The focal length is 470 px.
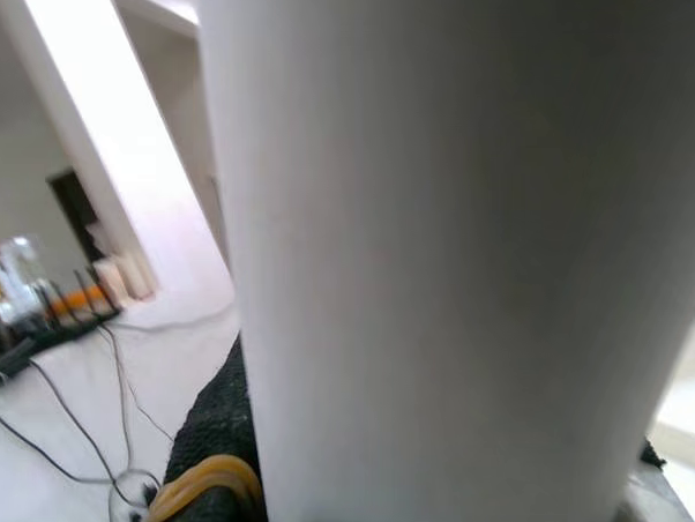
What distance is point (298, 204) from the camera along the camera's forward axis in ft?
0.157

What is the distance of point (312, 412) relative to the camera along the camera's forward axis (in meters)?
0.055

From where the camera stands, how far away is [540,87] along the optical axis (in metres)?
0.043

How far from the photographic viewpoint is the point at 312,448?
5.6cm

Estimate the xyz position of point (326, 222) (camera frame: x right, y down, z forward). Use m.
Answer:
(-0.002, -0.004, 0.047)

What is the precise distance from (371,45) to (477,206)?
0.018 meters

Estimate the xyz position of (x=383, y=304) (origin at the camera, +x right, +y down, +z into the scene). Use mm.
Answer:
(4, 4, 48)

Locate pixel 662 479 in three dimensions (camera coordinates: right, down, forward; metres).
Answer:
(0.041, 0.028, 0.061)

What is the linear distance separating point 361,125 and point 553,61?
0.060 feet

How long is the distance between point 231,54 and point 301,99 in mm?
10

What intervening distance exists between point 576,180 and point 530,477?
0.113 feet

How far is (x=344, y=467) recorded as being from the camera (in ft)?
0.184

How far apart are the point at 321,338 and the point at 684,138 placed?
0.133 feet

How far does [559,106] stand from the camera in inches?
1.69

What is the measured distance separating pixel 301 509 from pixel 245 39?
0.056 meters

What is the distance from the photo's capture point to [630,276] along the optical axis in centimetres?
4.7

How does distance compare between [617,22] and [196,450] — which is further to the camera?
[196,450]

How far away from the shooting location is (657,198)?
4.5cm

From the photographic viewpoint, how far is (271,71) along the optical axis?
4.6 cm
